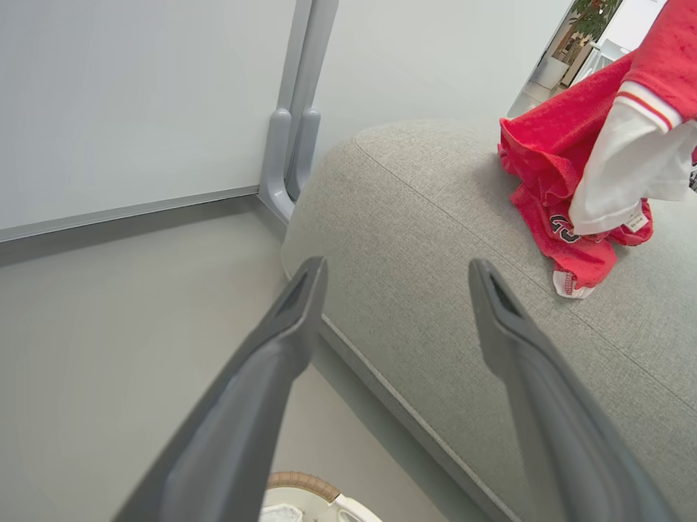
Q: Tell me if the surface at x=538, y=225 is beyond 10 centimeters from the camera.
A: yes
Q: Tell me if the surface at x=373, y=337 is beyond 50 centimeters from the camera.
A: no
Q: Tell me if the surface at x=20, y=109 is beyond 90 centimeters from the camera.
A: no
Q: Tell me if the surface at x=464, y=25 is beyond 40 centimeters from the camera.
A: yes
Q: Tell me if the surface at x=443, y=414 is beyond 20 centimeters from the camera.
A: yes
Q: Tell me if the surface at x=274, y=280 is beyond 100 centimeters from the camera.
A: no
